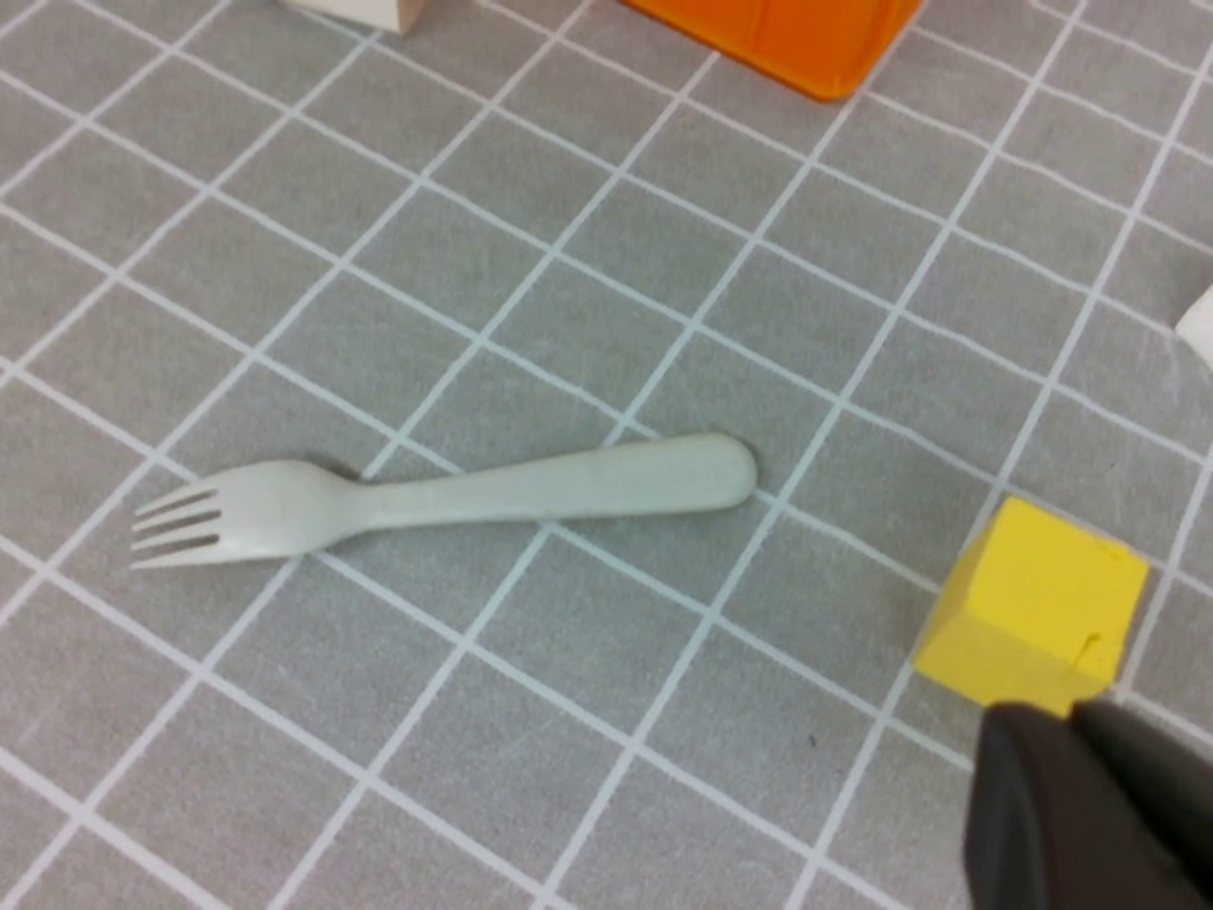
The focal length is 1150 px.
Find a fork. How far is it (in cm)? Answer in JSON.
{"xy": [271, 510], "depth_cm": 27.6}
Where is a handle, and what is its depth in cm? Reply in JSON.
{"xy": [702, 473], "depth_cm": 29.7}
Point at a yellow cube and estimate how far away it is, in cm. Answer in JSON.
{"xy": [1033, 607], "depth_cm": 25.5}
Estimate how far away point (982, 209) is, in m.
0.36
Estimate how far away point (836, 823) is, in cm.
26.5
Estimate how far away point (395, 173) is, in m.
0.35
